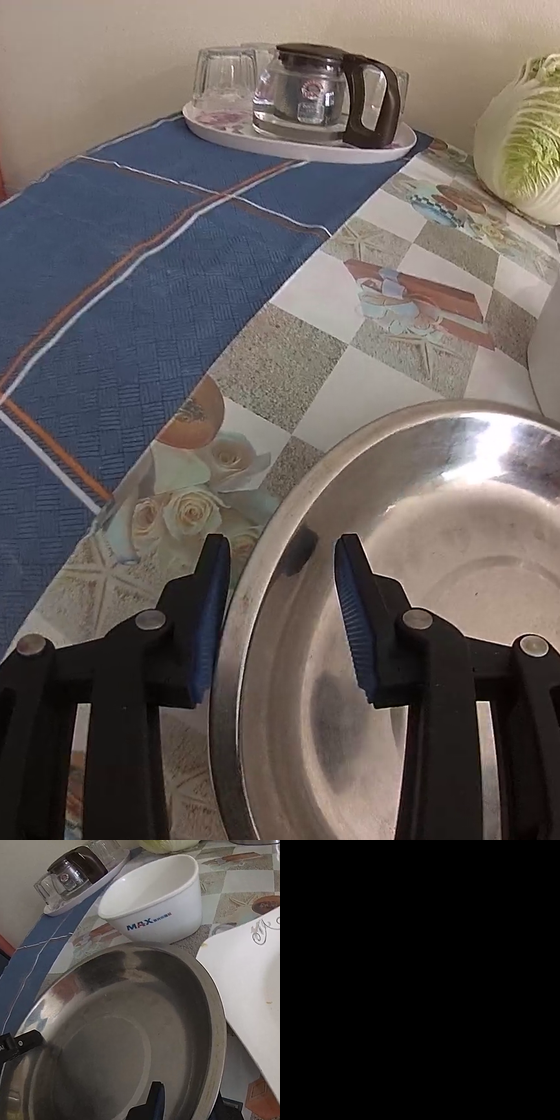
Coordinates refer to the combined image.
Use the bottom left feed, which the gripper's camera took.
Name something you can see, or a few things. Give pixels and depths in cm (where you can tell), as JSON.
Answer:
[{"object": "bench", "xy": [250, 872], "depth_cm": 25.5}, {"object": "white bowl", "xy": [156, 898]}]

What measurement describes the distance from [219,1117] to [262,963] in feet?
0.417

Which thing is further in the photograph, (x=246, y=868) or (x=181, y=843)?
(x=181, y=843)

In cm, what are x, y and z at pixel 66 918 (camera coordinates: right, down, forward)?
(-16.1, -14.0, 45.8)

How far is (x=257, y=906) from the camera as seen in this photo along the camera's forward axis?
0.688ft

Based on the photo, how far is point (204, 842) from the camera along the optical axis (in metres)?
0.397

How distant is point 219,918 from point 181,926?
0.049 meters

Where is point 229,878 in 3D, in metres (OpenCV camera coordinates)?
(0.111, -0.144, 0.265)

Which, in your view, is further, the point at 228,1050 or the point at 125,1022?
the point at 125,1022

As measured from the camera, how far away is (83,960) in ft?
0.784

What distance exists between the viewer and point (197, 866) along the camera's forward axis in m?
0.192

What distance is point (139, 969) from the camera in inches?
8.06

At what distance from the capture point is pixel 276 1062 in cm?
10.3

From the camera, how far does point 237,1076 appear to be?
0.408 ft

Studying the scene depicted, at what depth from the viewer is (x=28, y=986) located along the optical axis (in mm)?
365

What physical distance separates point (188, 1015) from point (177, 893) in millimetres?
102

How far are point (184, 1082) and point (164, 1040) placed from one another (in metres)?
0.038

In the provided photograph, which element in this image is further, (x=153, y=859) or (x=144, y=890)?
(x=153, y=859)
